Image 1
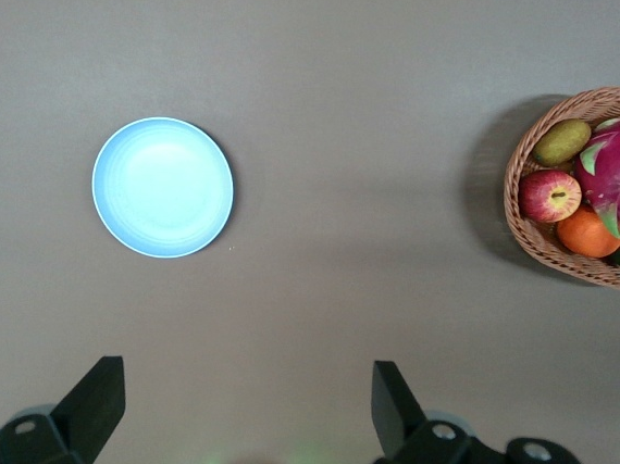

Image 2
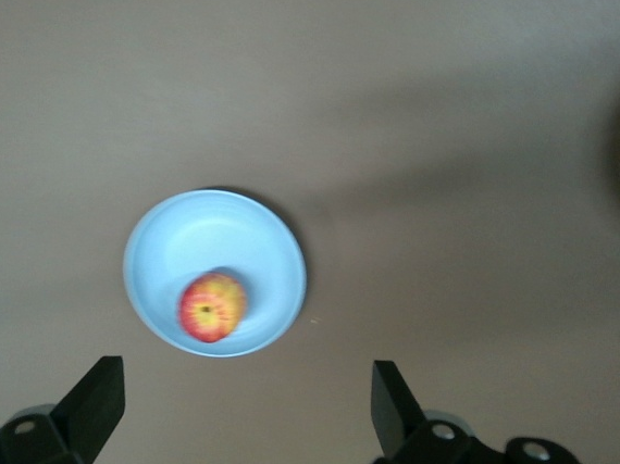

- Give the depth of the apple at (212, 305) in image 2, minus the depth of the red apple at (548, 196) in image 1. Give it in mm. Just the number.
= -105
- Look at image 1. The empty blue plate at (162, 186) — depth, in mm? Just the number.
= 609
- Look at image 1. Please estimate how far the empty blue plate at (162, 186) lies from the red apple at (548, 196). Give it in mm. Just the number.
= 521
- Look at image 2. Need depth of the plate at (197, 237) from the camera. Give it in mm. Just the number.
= 478
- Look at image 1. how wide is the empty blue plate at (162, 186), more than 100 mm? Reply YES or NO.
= YES
